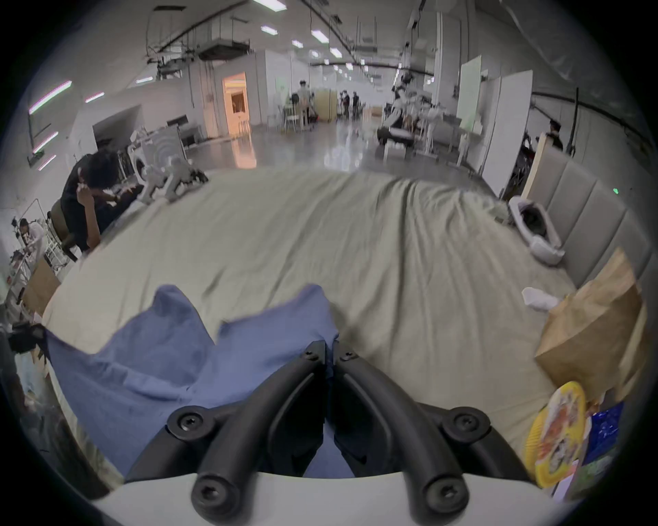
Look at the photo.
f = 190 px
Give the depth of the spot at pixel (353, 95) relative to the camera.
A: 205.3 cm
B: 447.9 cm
B
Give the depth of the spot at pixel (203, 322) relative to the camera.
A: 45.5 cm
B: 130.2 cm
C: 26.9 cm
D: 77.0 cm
C
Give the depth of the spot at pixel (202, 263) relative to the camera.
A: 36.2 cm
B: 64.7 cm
A
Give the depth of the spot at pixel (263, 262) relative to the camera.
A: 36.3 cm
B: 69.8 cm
A
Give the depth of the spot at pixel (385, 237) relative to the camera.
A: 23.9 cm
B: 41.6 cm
B
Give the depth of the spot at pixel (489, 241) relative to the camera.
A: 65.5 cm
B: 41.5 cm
B
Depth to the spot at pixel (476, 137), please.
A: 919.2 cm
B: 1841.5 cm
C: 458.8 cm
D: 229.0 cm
D
